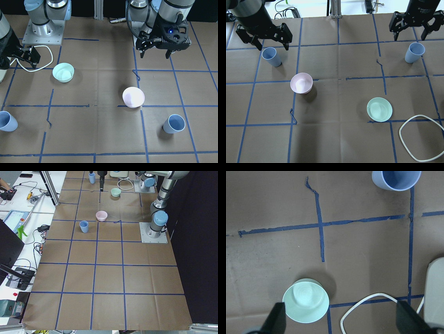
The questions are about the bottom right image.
gap fingertips the mint-green bowl at <306, 300>	15 inches
